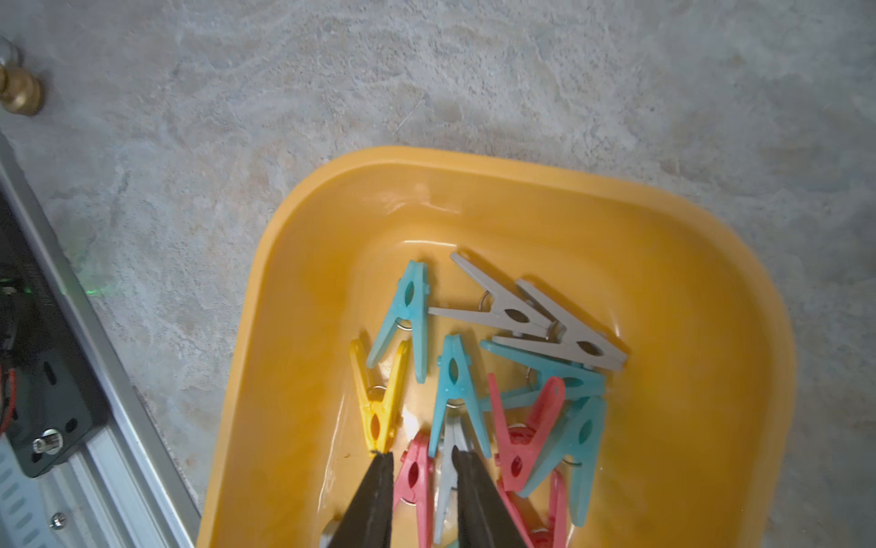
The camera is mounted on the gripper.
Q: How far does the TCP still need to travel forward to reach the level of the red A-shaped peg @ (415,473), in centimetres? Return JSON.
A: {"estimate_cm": 3.6}
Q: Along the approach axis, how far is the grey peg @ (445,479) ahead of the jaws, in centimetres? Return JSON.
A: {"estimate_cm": 3.0}
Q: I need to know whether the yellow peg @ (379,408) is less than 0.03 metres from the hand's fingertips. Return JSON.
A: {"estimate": false}
